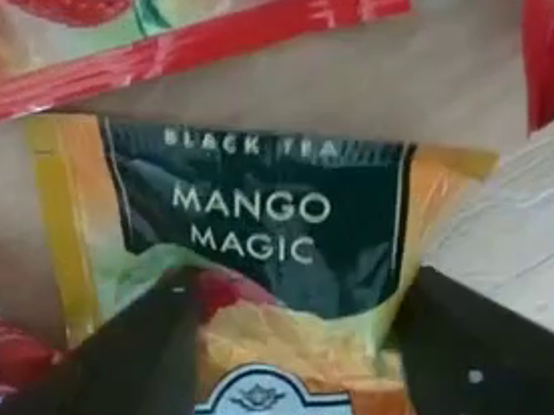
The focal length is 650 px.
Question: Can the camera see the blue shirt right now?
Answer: nope

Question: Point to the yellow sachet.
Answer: x=288, y=413

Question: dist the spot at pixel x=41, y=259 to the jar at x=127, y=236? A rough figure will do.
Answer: no jar in view

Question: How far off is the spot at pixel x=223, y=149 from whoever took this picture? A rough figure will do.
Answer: 8 cm

